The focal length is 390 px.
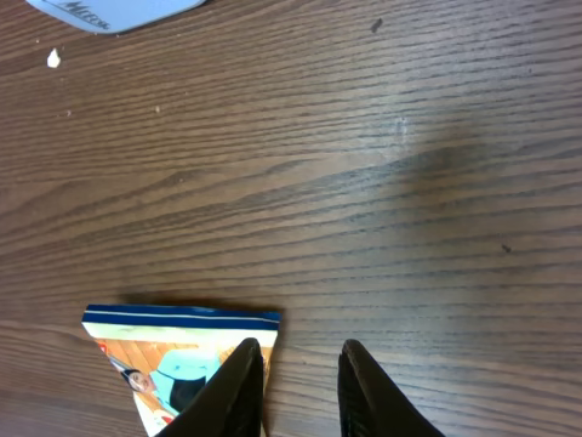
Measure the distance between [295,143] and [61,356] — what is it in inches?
11.08

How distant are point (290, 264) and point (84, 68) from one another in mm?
191

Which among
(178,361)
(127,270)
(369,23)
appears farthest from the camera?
(127,270)

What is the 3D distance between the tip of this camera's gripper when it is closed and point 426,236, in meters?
0.142

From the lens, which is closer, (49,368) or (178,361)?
(178,361)

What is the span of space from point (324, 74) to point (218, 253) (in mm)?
130

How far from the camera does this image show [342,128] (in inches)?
8.53

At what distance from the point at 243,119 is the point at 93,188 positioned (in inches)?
5.12

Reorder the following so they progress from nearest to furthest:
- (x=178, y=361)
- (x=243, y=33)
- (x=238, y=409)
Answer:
(x=238, y=409) → (x=243, y=33) → (x=178, y=361)

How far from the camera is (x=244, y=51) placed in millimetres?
226

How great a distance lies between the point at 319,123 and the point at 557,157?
120mm

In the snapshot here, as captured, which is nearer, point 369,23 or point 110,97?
point 369,23

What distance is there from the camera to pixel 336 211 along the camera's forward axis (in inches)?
9.00

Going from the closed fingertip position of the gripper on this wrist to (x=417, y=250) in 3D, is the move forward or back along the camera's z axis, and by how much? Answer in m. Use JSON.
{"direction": "forward", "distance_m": 0.123}

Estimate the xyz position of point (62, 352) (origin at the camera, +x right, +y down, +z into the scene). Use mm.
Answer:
(-196, 115, 339)

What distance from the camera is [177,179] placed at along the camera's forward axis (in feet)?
0.853

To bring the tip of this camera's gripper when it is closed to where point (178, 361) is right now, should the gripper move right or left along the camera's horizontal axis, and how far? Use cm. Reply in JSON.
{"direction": "left", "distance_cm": 7.6}

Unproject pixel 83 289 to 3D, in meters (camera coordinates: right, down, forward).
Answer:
(-0.164, 0.056, 0.313)

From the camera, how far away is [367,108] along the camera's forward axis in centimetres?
21.0

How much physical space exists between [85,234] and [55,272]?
5.1 cm

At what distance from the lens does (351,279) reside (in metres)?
0.235

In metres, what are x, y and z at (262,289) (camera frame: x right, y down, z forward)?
(-0.018, 0.046, 0.257)

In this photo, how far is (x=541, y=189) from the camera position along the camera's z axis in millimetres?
191

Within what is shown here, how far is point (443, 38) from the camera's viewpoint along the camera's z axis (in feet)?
0.625

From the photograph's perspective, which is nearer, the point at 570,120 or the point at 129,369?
the point at 570,120

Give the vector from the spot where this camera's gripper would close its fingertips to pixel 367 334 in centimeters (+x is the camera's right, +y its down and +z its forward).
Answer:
(4.6, 3.6, 14.4)

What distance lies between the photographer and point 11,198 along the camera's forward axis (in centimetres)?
31.8
